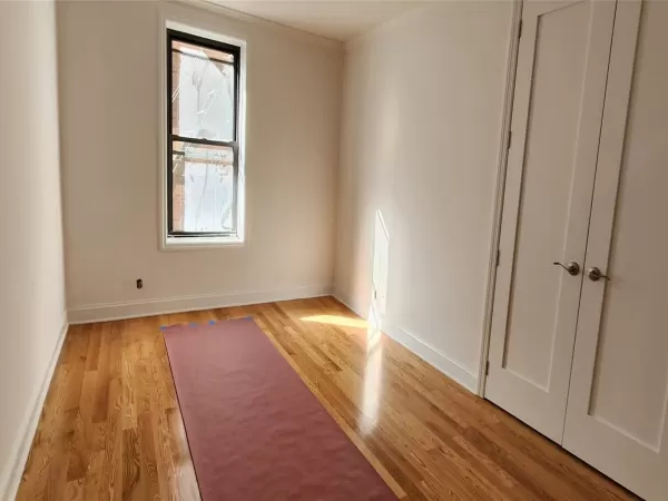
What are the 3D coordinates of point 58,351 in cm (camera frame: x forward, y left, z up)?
(294, 194, -71)

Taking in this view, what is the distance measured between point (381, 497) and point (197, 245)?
2874 millimetres

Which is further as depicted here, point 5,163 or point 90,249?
point 90,249

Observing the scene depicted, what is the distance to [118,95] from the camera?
11.3 ft

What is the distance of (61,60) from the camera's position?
321cm

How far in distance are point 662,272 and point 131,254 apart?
3732 millimetres

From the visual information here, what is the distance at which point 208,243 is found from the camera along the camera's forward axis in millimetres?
4031

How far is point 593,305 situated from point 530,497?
3.06 feet

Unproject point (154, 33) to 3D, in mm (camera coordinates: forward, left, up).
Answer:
(3524, 1518, 1830)

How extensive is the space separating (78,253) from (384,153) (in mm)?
2741

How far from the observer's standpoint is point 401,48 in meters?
3.45

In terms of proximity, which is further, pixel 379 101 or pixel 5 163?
pixel 379 101

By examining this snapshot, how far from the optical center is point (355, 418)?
2.38 m

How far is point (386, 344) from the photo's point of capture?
3495 millimetres

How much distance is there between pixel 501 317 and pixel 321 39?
10.7 feet

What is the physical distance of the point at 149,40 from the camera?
3.51 meters

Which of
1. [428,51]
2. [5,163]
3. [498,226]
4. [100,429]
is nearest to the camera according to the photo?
[5,163]

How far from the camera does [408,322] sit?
344 centimetres

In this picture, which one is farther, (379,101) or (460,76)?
(379,101)

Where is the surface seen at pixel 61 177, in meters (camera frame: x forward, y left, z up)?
(3.31, 2.15, 0.58)

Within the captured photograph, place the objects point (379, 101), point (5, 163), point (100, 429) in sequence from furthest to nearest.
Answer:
point (379, 101)
point (100, 429)
point (5, 163)

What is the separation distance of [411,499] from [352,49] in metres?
3.94

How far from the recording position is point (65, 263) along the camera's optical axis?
342cm
